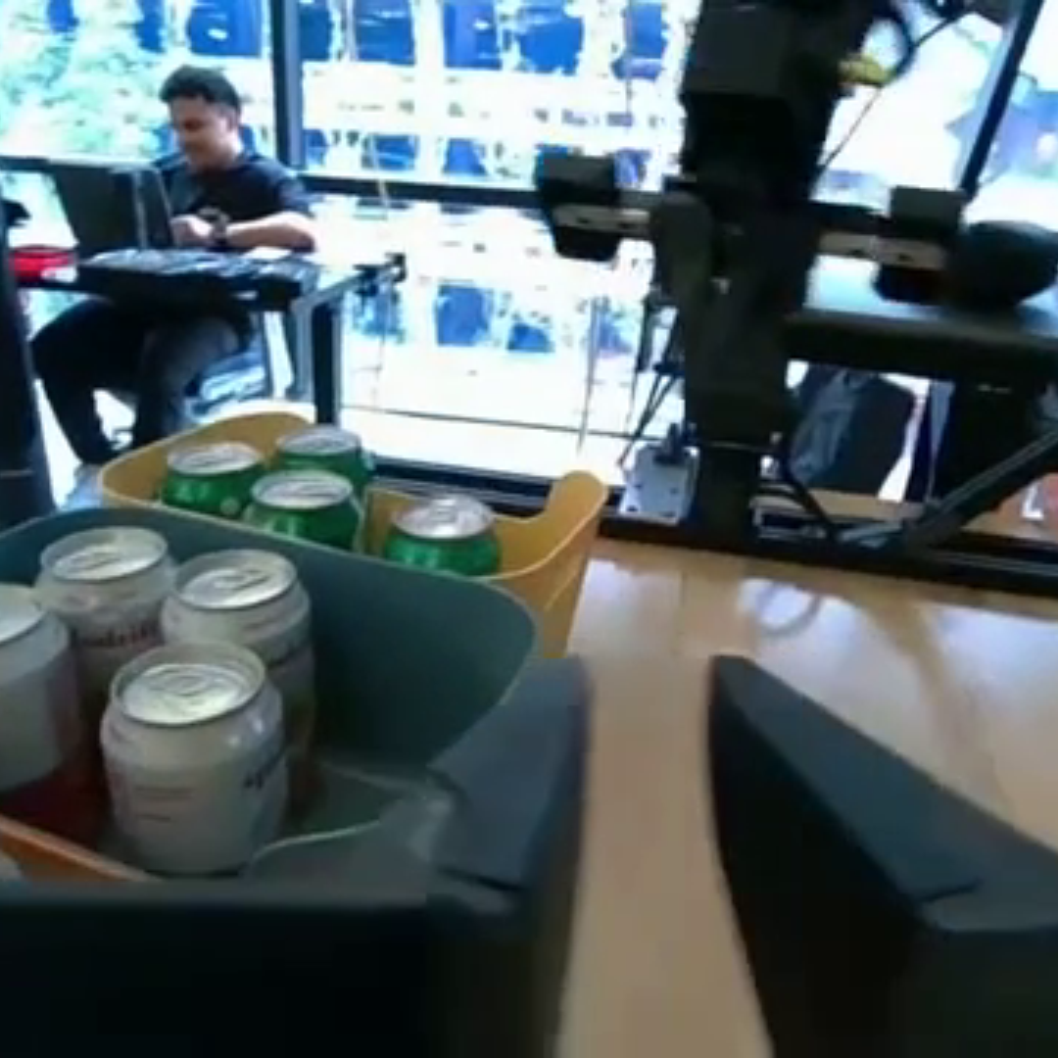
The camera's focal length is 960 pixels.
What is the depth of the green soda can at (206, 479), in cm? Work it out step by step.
Actual size ≈ 5.1 cm
Endpoints: (166, 479), (260, 479)
Apparent size = 260 - 166 = 94 px
Distance = focal length × actual size / apparent size = 960 × 5.1 / 94 = 52.1 cm
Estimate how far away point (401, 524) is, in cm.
49.3
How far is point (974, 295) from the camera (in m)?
1.065
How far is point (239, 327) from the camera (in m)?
2.172
